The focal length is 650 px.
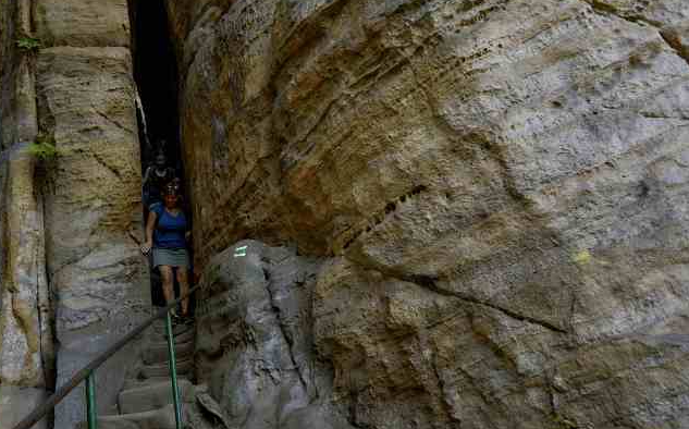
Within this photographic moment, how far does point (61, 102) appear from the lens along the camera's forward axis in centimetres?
766

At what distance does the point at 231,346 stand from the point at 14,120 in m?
4.44

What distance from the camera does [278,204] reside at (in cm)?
585

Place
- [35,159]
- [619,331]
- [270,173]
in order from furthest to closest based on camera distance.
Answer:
[35,159] → [270,173] → [619,331]

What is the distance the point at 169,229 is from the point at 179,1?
10.9 feet

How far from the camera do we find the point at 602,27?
4.49m

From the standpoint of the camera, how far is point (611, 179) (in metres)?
4.23

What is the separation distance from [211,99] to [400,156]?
306 centimetres

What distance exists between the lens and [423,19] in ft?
15.3

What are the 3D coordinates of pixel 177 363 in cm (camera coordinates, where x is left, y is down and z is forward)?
(166, 147, 641)

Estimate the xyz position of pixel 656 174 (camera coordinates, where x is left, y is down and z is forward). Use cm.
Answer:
(-192, -25, 422)

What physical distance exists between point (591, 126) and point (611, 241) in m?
0.75

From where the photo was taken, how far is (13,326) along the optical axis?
6558 mm

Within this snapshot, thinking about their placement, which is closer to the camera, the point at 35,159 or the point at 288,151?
the point at 288,151

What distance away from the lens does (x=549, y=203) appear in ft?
13.9

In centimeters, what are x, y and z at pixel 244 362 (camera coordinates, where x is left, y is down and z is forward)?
(82, 120, 530)

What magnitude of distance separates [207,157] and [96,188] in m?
1.48

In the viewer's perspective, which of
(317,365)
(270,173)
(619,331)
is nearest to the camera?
(619,331)

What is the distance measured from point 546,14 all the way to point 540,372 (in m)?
2.37

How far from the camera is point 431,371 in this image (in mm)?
4423

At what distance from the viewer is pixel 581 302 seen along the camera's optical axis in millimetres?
4069

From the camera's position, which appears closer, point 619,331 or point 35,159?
point 619,331

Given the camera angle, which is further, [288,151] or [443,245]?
[288,151]
